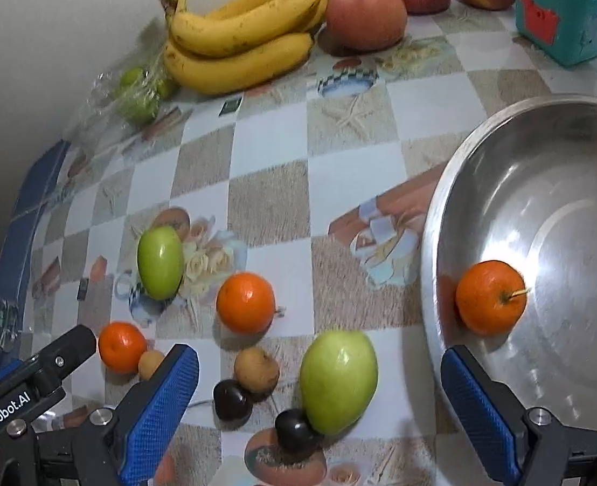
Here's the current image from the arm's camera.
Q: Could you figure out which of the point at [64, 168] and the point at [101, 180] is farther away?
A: The point at [64, 168].
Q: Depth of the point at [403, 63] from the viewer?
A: 0.240 m.
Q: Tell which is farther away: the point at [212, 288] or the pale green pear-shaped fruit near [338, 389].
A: The point at [212, 288].
